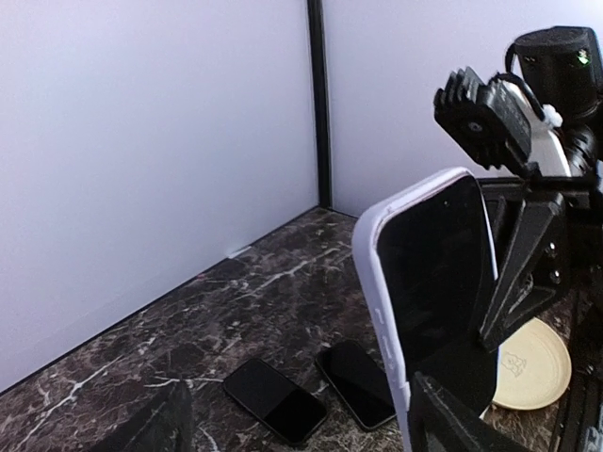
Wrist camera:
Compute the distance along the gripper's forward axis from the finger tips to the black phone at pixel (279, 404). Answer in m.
0.199
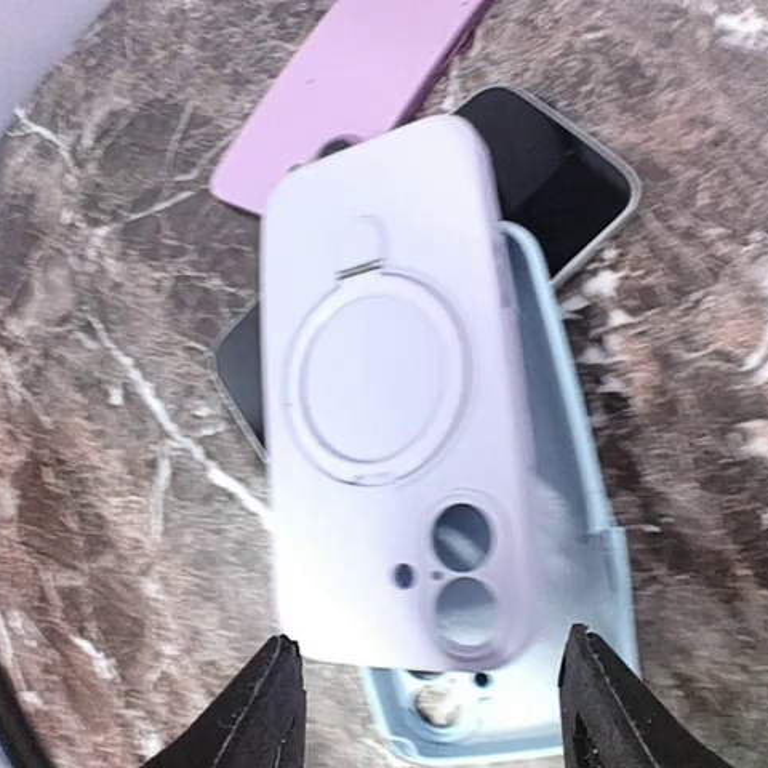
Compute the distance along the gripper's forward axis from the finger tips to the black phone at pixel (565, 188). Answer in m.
0.106
